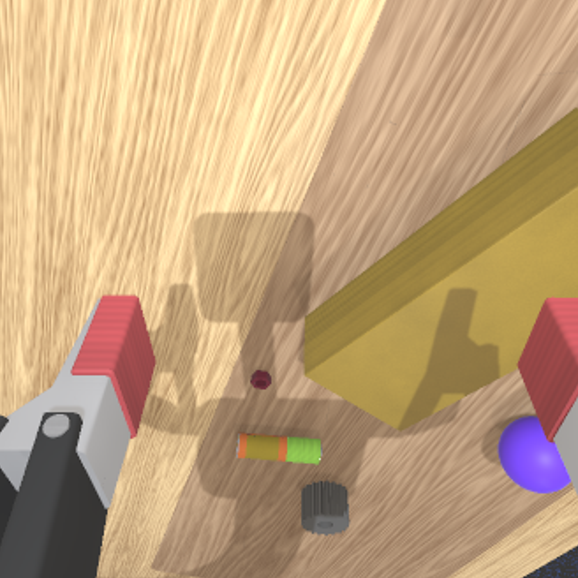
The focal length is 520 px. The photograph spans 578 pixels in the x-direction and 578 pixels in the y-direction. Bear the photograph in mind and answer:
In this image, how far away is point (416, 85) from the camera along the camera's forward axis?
177 millimetres

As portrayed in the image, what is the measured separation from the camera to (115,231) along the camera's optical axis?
22.3 cm

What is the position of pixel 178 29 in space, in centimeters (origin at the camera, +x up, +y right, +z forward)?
(8.5, -3.6, 16.7)

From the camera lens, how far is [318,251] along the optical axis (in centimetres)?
22.7

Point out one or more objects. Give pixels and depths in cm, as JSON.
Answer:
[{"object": "ball", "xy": [531, 457], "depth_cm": 27.7}, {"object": "gear", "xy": [325, 508], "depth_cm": 34.8}, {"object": "block", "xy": [497, 275], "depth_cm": 18.6}, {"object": "battery", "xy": [279, 448], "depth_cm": 31.4}]

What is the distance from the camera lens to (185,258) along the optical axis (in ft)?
0.761

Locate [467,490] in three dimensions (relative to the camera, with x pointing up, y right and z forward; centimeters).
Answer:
(-13.6, 12.2, 36.3)

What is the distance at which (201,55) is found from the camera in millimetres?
172

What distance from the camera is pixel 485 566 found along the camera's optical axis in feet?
1.471

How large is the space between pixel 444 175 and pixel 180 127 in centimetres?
10.1

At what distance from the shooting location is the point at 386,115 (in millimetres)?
184

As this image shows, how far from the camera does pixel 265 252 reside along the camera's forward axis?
22.9 cm
